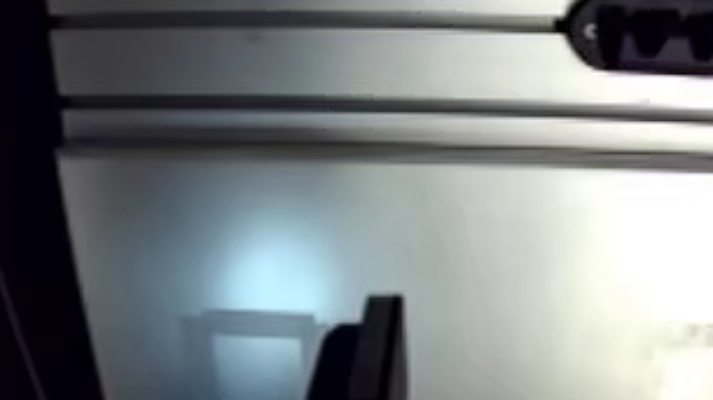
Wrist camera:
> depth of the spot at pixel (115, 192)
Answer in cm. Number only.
53.1
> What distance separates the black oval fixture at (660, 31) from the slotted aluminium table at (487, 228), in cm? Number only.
15.3
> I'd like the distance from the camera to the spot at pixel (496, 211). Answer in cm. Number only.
52.0
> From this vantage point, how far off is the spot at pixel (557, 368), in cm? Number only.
56.9
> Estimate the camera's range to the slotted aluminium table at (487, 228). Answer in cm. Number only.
52.7
